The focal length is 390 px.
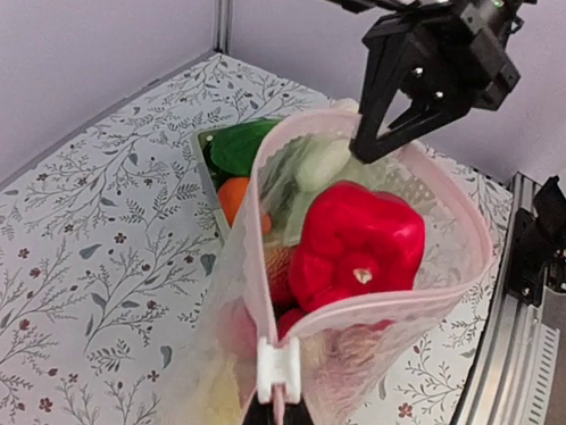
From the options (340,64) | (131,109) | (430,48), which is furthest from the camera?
(340,64)

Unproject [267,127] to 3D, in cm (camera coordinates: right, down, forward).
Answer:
(-2.0, -11.3, 50.9)

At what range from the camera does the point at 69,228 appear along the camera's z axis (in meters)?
0.480

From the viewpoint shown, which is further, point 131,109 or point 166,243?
point 131,109

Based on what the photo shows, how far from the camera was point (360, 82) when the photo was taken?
0.767 m

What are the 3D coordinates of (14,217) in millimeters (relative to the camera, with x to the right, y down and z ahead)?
(-394, 9, 476)

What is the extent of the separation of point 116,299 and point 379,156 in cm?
35.2

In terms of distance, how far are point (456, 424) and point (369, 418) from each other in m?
0.109

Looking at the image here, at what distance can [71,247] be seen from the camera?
0.463 metres

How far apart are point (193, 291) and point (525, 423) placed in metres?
0.454

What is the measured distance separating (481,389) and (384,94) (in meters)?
0.391

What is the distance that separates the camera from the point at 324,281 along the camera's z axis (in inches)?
6.97

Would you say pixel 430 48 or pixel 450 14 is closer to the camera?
pixel 450 14

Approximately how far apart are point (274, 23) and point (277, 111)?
24.1cm

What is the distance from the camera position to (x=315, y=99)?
0.751m

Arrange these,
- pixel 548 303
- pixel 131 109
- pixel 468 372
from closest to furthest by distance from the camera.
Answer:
1. pixel 468 372
2. pixel 548 303
3. pixel 131 109

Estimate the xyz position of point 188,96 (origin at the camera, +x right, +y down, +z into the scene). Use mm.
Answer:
(-182, -224, 708)

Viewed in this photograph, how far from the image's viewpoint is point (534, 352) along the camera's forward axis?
43.9cm

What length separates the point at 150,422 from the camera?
13.52 inches

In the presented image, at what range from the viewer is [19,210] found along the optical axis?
1.593 feet

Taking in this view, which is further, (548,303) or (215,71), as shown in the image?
(215,71)

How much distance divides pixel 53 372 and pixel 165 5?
667mm

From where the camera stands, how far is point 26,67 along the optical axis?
1.565 ft
